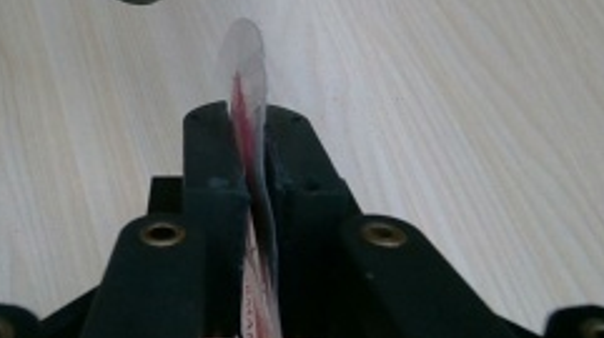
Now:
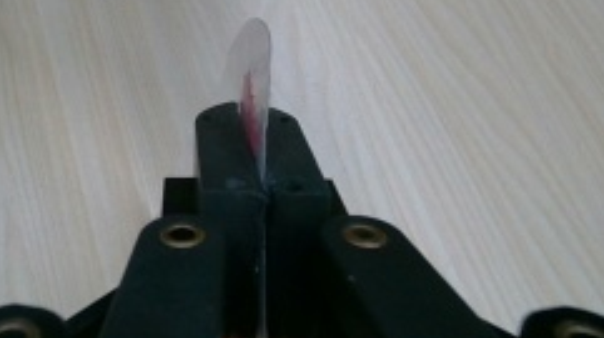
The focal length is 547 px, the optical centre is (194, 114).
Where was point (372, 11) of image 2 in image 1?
[393, 18]
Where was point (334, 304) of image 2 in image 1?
on the gripper
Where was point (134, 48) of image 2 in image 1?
[142, 63]
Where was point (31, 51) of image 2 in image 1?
[32, 67]
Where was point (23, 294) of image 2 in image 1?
hidden
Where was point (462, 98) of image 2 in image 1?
[488, 112]
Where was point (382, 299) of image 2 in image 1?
on the gripper
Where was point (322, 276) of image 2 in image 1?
on the gripper
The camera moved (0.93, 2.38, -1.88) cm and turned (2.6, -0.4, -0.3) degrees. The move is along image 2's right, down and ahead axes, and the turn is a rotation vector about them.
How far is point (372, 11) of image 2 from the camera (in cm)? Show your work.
Match in image 1: (393, 18)
Lens distortion: small
Corrected for the turn = (393, 18) rotated by (-2.6, 0.4, 0.3) degrees = (396, 44)
Shift in y = 44 - 11 = 33 px
Pixels from centre = 44 - 114 = -70 px
Depth = (focal length × move down - pixels from centre × move ahead) / shift = (547 × 2.38 - (-70) × (-1.88)) / 33 = (1301.86 - 131.6) / 33 = 1170.26 / 33 = 35.5 cm
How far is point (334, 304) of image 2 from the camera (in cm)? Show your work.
Match in image 1: it moves with the camera, so can't triangulate
Depth by eye ≈ 6.8 cm
